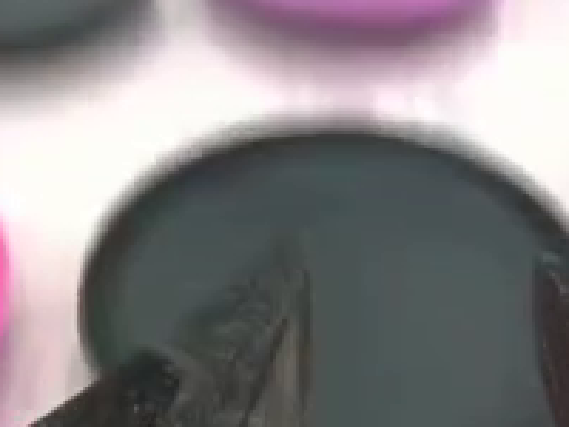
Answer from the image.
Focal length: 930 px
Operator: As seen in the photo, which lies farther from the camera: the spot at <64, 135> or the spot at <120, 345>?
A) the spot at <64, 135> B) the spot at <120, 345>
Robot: A
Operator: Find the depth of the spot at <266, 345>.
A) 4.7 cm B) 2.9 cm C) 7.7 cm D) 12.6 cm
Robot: C
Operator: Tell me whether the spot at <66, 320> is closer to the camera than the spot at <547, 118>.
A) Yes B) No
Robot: A
